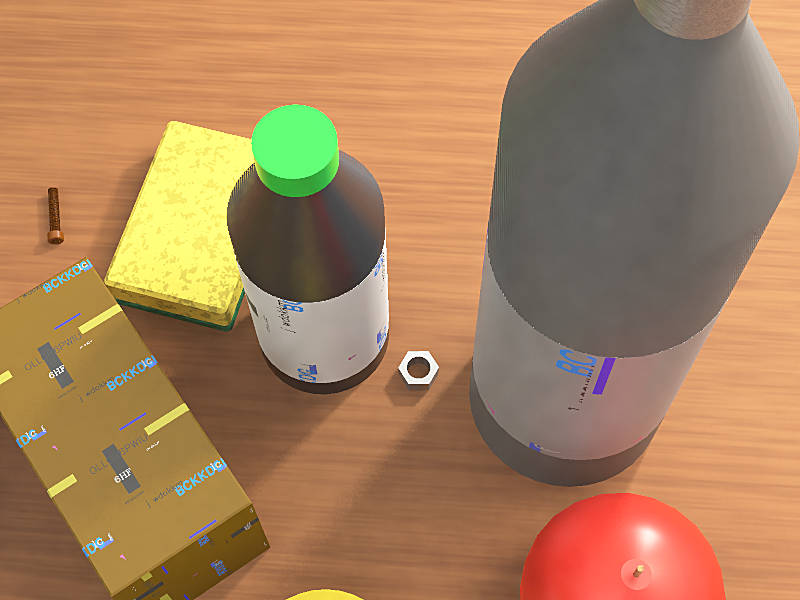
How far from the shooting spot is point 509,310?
452 millimetres

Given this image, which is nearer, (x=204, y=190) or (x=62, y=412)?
(x=62, y=412)

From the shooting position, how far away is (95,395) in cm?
52.1

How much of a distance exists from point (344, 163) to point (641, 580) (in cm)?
19.1

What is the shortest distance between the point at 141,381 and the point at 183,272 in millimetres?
88

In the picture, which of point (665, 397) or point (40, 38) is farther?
point (40, 38)

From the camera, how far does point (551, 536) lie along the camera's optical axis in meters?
0.51

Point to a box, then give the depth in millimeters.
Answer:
[119, 445], 512 millimeters

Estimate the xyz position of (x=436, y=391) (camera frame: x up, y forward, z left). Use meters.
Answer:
(-0.042, 0.599, -0.017)

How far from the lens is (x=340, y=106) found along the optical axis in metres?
0.66

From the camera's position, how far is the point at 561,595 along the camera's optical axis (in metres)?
0.49

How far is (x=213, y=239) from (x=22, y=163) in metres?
0.12

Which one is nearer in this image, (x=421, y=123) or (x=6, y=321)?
(x=6, y=321)

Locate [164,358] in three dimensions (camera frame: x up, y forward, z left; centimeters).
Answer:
(-2.7, 60.7, 11.0)

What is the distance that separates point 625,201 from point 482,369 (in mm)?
182

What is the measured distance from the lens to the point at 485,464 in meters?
0.58

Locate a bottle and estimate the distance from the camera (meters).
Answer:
[311,253], 0.481 meters

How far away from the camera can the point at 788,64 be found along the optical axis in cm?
67.1

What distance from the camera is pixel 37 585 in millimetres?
564
